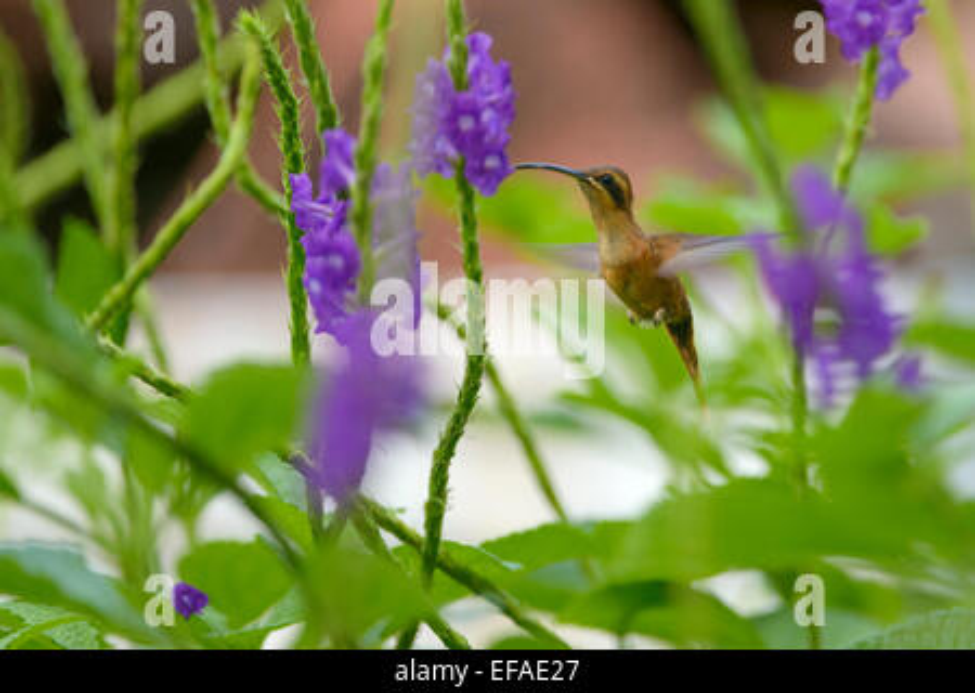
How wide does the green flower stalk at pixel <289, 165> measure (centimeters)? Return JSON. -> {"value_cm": 0.5}
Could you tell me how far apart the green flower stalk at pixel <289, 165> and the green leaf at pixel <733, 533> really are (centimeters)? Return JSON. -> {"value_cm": 14.6}
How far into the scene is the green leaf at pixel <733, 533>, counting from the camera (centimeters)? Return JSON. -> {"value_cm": 53.6}
